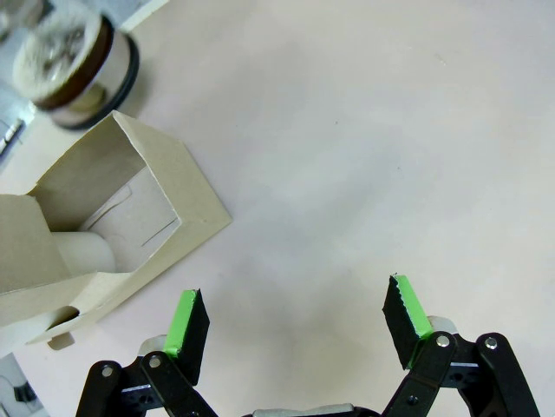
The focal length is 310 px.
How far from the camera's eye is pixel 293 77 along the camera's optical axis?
0.804 ft

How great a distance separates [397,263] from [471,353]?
14.5 centimetres

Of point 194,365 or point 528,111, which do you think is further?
point 528,111

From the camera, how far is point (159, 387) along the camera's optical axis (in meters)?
0.078

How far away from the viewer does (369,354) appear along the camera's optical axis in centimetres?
22.6

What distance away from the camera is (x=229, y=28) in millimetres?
256

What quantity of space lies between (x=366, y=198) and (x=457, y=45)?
0.171 meters

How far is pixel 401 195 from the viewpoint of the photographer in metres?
0.228

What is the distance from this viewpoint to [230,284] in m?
0.245

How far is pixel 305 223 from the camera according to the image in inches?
9.38

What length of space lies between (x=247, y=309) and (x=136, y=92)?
0.224 m

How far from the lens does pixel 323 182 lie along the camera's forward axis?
0.780 ft

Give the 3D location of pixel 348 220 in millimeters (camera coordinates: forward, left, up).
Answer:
(234, -53, -5)

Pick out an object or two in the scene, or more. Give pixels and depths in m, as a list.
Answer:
- carrier [114, 218]: 0.263 m
- jug [74, 61]: 0.154 m

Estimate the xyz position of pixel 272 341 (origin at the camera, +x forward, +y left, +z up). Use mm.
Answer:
(237, 4, -103)

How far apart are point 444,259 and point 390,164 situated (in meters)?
0.086

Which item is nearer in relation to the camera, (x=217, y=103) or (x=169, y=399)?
(x=169, y=399)

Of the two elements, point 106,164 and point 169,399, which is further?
point 106,164
